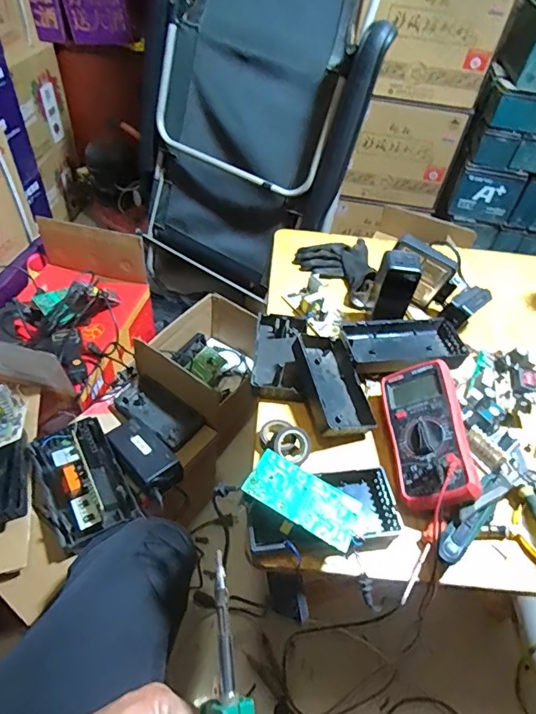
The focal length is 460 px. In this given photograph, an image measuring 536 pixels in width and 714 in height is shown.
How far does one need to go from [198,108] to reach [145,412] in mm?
828

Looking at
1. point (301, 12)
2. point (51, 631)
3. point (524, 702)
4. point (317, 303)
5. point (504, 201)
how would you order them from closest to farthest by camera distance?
point (51, 631), point (317, 303), point (524, 702), point (301, 12), point (504, 201)

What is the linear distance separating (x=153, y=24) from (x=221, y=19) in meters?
0.180

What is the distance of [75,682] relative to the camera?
510mm

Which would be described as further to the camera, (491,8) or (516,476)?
(491,8)

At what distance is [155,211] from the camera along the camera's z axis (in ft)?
4.440

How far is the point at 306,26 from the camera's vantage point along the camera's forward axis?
3.276ft

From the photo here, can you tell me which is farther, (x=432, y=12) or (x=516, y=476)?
(x=432, y=12)

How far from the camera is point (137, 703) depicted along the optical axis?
34.1 centimetres

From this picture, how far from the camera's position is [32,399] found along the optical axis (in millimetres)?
887

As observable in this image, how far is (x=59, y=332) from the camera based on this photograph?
3.322ft

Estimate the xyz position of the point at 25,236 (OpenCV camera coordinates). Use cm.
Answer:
(-60.6, -30.1, 113.8)

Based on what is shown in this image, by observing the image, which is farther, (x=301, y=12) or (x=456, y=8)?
(x=456, y=8)

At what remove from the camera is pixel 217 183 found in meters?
1.223

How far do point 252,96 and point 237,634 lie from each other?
1.240 meters

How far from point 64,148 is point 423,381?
159.3cm

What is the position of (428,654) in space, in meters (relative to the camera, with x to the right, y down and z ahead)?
(0.348, 0.646, 0.987)

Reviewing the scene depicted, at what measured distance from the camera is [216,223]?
52.80 inches

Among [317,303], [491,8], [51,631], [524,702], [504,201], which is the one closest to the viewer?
[51,631]

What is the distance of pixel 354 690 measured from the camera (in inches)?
33.91

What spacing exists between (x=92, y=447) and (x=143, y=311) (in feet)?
1.505

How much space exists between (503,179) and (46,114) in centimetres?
144.7

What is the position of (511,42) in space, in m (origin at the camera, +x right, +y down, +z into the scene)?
(0.677, -0.876, 1.267)
